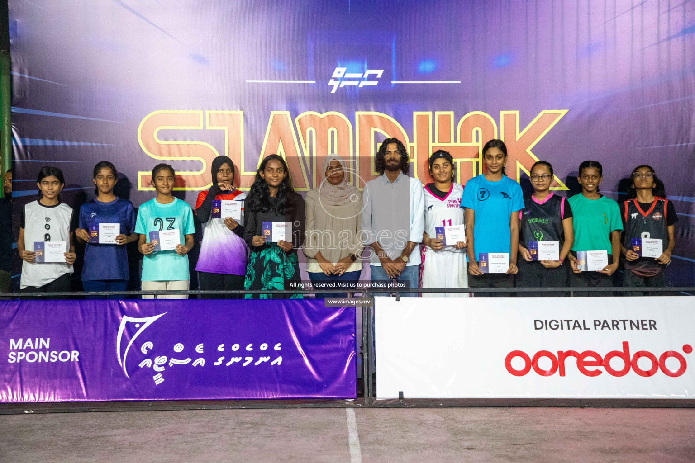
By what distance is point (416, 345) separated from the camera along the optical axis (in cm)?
491

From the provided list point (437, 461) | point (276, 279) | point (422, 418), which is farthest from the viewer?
point (276, 279)

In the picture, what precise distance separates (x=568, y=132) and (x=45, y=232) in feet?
19.7

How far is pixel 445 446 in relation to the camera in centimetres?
401

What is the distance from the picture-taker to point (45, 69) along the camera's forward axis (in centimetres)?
639

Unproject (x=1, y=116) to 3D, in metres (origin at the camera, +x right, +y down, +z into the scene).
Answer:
(-4.17, -1.38, 6.76)

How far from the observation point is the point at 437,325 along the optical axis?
194 inches

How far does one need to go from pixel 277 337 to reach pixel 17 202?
3.64 meters

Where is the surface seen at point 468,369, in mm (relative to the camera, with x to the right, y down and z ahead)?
(1053, 1199, 4879)

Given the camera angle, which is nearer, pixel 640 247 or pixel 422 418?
pixel 422 418

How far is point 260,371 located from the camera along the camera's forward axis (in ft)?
16.2

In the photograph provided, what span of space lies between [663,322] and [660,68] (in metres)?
3.34

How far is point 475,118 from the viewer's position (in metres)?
6.57

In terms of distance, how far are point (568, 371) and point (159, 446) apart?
3.39 metres

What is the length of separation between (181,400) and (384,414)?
1798 millimetres

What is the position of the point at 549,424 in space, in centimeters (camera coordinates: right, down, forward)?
(161, 153, 446)

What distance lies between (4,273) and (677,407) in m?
7.15

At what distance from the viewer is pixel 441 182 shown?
608 cm

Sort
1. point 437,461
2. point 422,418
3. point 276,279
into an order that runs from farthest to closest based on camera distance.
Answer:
1. point 276,279
2. point 422,418
3. point 437,461

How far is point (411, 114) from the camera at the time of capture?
21.5 ft

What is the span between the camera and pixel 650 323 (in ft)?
16.1

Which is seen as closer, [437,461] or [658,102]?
[437,461]

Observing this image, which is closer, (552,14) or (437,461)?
(437,461)
